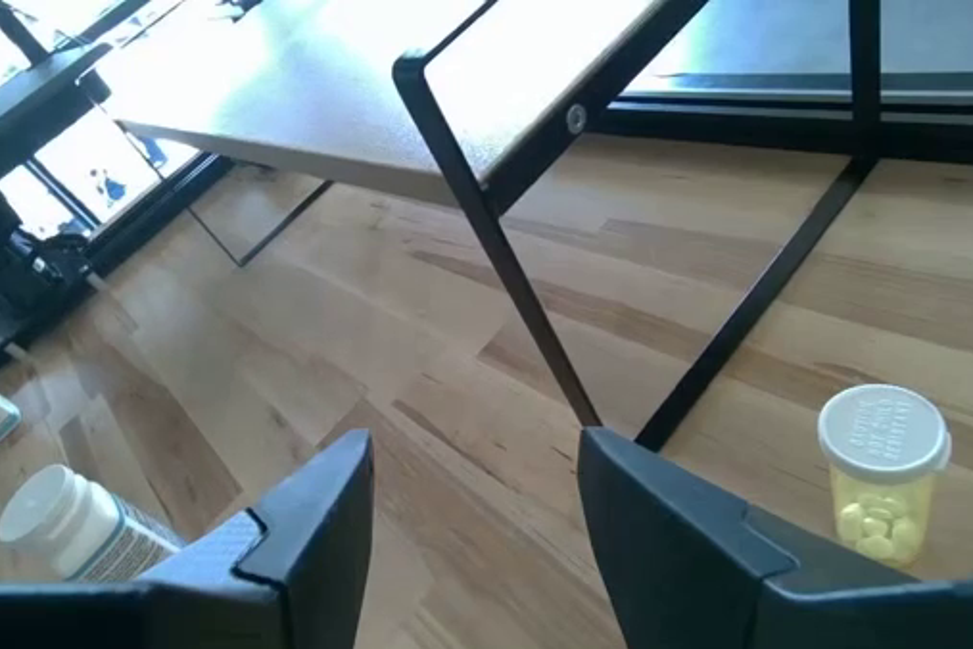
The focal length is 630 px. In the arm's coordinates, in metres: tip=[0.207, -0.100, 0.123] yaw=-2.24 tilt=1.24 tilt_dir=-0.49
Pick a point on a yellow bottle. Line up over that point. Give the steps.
Yellow bottle: pixel (881, 471)
Going straight down, the gripper lands: below the picture
Gap right in the picture ≈ 0.073 m
Gap up in the picture ≈ 0.025 m
Picture right, in the arm's axes = (cos(yaw), sin(yaw)) = (cos(-2.24), sin(-2.24)) = (-0.620, -0.784)
Picture up, in the arm's axes = (-sin(yaw), cos(yaw)) = (0.784, -0.620)
Move = gap right * picture right + gap up * picture up = 0.073 * (-0.620, -0.784) + 0.025 * (0.784, -0.620) = (-0.026, -0.073) m
New position = tip + move = (0.207, -0.100) + (-0.026, -0.073) = (0.181, -0.173) m
Length of the move = sqrt((-0.026)^2 + (-0.073)^2) = 0.077 m
Already lined up (within 0.02 m)? 0.077 >= 0.02, so no
